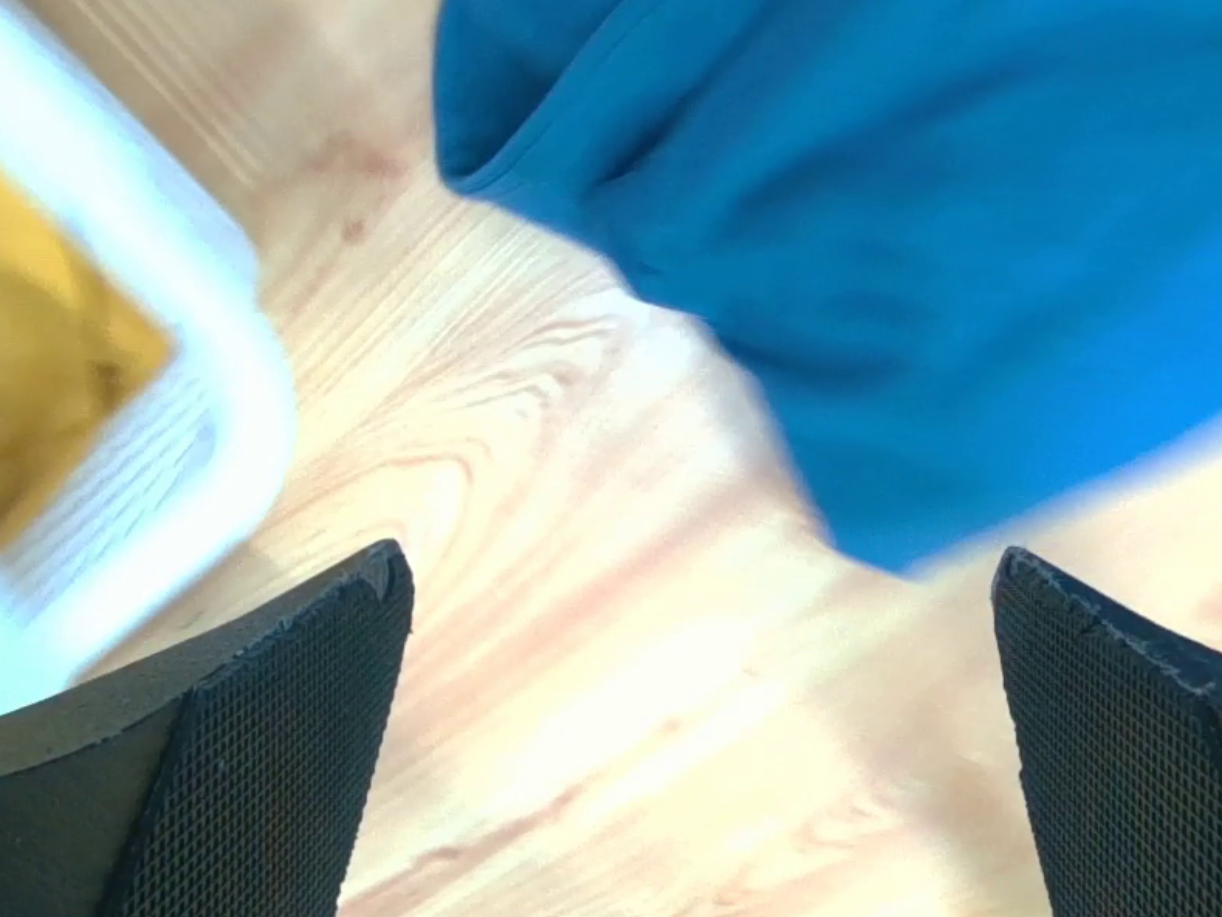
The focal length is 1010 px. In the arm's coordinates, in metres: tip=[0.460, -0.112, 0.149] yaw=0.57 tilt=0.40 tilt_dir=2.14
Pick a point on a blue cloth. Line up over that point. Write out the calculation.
Blue cloth: pixel (1030, 133)
Where the gripper would land: (704, 286)
Offset right in the image ≈ 0.079 m
Offset up in the image ≈ 0.041 m
Image right, in the arm's axes = (cos(yaw), sin(yaw)) = (cos(0.57), sin(0.57)) = (0.842, 0.540)
Image up, in the arm's axes = (-sin(yaw), cos(yaw)) = (-0.540, 0.842)
Move = offset right * image right + offset up * image up = 0.079 * (0.842, 0.540) + 0.041 * (-0.540, 0.842) = (0.044, 0.077) m
New position = tip + move = (0.460, -0.112) + (0.044, 0.077) = (0.504, -0.035) m
Distance to move = sqrt(0.044^2 + 0.077^2) = 0.089 m
Lined up to begin with (within 0.02 m)? 0.089 >= 0.02, so no
